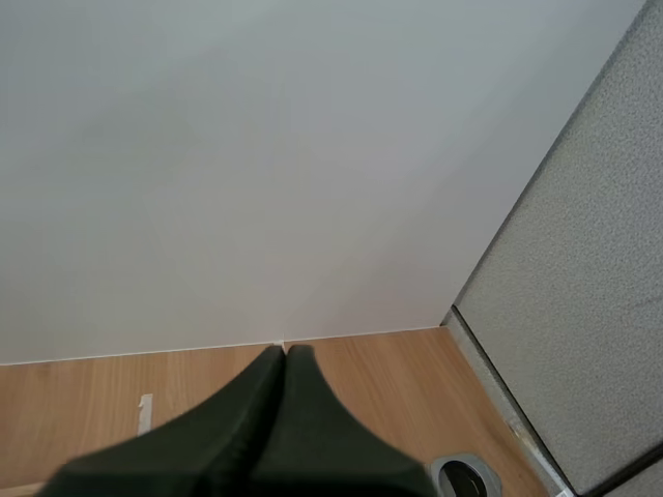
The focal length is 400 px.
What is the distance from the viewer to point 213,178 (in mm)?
357

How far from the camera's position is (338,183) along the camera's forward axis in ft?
1.297

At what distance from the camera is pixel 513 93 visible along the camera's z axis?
376mm

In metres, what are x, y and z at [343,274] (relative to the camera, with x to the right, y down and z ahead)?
(0.011, 0.027, 0.493)

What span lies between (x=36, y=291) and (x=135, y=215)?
0.139m

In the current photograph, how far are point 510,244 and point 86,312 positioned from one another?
1.643 ft

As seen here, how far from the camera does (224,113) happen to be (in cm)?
31.9

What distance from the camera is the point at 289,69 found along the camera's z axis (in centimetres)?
30.8

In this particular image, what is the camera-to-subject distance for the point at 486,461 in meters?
0.475

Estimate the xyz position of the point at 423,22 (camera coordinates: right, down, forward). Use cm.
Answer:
(6.9, -17.9, 30.8)

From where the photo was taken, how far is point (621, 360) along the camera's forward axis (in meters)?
0.382

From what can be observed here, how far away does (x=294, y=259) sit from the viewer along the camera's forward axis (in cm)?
45.3

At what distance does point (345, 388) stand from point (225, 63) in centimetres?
39.8

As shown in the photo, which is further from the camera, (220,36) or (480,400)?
(480,400)

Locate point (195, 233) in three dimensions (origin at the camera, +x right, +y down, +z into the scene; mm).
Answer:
(-136, -19, 394)

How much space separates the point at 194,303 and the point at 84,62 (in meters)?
0.269

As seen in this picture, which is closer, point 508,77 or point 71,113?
point 71,113

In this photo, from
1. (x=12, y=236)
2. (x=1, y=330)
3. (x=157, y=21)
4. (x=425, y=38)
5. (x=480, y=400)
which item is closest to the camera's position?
(x=157, y=21)

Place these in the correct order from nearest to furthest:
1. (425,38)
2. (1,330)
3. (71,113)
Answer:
(71,113)
(425,38)
(1,330)

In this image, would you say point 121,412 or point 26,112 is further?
point 121,412

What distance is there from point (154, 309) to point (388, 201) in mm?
288

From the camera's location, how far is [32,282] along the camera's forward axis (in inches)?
15.17

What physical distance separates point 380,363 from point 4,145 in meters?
0.470
